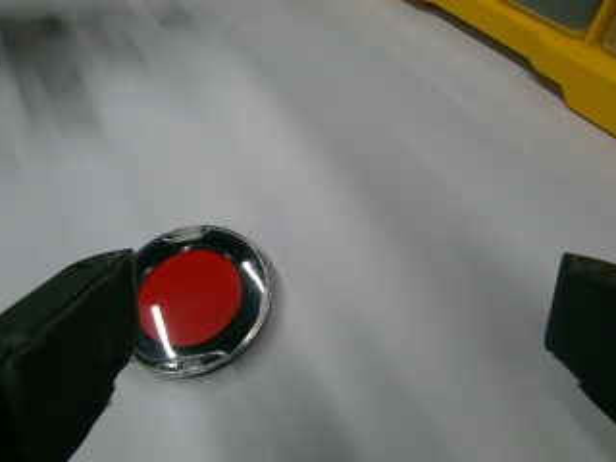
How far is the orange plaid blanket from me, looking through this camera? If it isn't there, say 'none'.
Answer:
none
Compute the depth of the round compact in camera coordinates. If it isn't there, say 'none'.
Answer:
15.6 centimetres, roughly.
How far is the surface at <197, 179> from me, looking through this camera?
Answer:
That's 20.0 centimetres.
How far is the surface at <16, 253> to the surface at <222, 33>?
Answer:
Roughly 18.3 centimetres.
